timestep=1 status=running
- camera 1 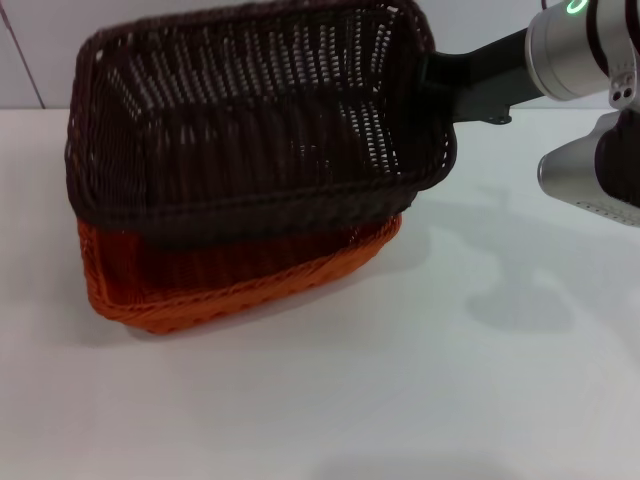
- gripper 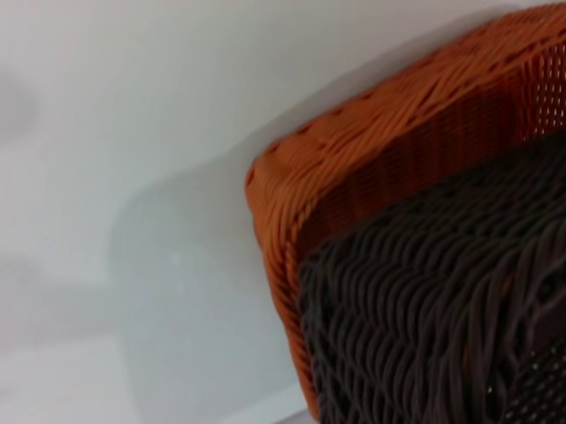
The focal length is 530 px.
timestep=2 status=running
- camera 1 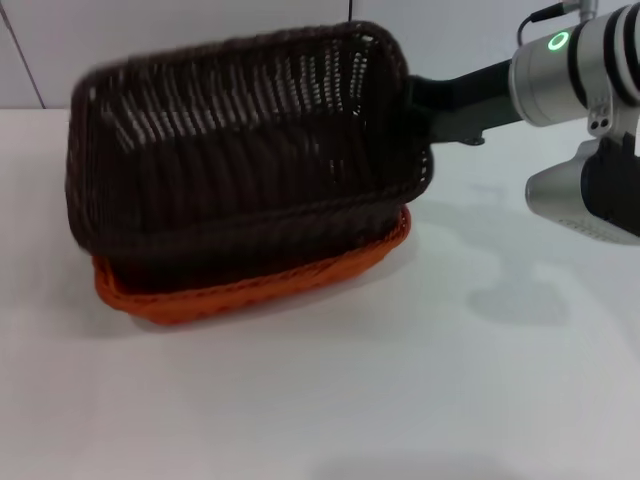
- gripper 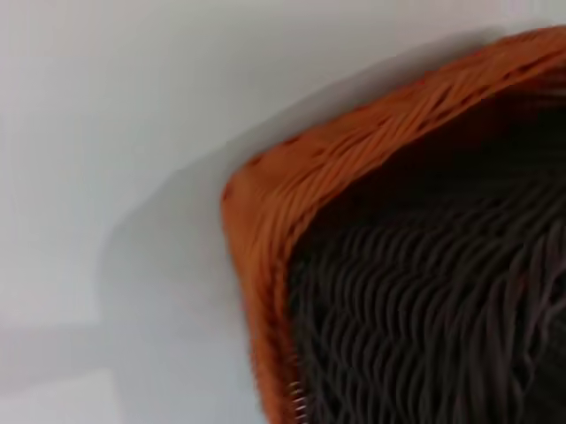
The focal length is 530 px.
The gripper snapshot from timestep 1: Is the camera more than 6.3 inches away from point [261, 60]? yes
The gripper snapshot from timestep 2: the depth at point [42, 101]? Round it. I'd say 9 inches.
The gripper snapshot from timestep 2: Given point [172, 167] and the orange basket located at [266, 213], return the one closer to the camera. The orange basket located at [266, 213] sits closer.
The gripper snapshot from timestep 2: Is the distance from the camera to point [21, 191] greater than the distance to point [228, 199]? no
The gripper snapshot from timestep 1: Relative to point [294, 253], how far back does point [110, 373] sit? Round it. 4 inches, approximately.
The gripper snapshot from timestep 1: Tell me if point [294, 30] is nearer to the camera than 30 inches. yes
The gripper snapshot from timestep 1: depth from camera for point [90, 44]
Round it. About 10 inches.
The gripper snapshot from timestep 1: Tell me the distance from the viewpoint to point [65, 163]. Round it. Roughly 11 inches from the viewpoint.
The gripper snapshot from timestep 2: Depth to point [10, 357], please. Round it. Depth: 11 inches.
